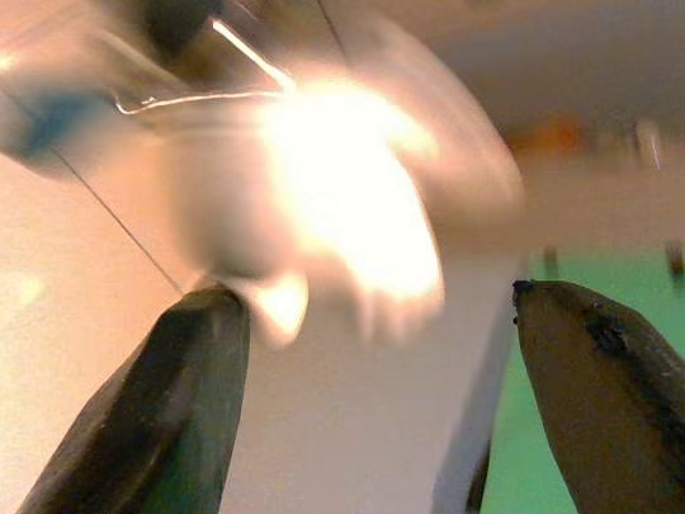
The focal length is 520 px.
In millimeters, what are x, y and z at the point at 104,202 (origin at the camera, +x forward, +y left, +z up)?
(882, 412, 95)

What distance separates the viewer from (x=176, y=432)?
0.062 meters

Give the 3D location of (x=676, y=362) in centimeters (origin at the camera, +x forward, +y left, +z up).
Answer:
(6.9, -4.5, -1.4)

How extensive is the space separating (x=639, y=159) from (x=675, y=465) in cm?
104.4

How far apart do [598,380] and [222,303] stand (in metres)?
0.057

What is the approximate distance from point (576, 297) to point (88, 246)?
2.958ft

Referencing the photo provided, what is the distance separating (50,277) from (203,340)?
2.833ft

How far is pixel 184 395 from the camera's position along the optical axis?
0.214 ft

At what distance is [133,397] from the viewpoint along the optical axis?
6.4cm

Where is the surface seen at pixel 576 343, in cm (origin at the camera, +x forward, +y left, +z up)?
(7.8, -3.6, -1.3)

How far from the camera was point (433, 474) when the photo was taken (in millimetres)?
572

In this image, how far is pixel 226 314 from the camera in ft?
0.272

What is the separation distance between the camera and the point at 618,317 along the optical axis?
7.6cm

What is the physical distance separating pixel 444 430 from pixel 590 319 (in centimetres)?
56.8

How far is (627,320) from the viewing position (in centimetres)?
7.5

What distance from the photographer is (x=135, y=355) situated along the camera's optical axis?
0.234ft

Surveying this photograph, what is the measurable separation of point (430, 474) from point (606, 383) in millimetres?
554

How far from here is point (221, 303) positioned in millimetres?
81
